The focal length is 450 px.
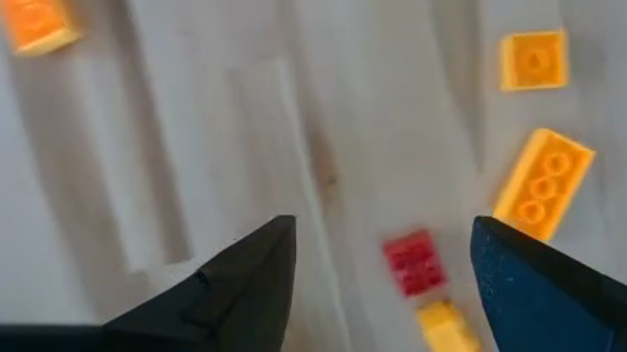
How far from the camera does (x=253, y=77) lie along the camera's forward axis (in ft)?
0.94

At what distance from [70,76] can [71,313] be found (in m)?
0.16

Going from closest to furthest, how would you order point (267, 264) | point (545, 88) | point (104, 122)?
1. point (267, 264)
2. point (545, 88)
3. point (104, 122)

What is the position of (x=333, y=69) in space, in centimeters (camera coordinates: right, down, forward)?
(1.3, -6.7, 28.3)

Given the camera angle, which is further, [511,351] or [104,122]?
[104,122]

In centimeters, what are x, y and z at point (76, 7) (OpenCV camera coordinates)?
(-14.8, -10.6, 29.1)

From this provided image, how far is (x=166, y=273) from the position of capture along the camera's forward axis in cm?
30.8

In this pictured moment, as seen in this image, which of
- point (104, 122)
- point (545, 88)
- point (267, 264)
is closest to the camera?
point (267, 264)

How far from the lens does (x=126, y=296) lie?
1.025ft

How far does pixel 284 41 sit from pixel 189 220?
13.0 cm

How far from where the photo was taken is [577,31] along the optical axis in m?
0.27

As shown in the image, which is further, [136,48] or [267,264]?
[136,48]

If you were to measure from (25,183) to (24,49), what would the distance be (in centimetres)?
8.7

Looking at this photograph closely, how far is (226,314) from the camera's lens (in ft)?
0.21

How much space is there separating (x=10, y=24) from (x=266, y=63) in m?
0.15

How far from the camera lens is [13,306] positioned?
319 millimetres

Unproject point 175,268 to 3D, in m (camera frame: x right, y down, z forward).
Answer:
(-0.090, 0.061, 0.308)

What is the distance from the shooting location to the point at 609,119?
0.27 meters

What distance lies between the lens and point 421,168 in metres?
0.29

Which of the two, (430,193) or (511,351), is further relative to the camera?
(430,193)

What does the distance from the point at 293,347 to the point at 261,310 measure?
0.817 ft

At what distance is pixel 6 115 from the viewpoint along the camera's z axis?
11.93 inches

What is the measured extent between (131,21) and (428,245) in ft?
0.77
